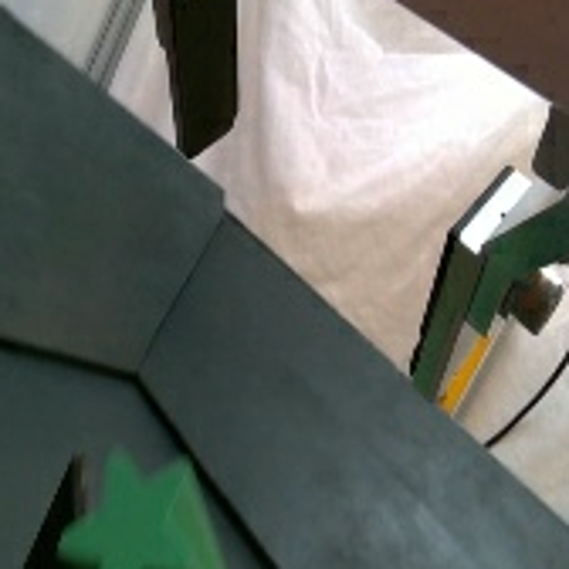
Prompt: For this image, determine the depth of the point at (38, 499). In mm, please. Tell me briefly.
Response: That's 294 millimetres.

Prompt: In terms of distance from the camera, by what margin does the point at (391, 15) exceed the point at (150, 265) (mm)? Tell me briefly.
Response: Close to 189 millimetres.

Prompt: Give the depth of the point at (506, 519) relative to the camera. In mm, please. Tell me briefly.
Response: 421 millimetres, roughly.

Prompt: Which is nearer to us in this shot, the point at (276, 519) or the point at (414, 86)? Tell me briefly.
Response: The closer one is the point at (276, 519).

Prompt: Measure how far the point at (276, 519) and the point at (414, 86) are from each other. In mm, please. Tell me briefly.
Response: Somewhere around 451 millimetres.

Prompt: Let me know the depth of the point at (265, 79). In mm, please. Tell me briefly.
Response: The camera is 782 millimetres from the point at (265, 79).

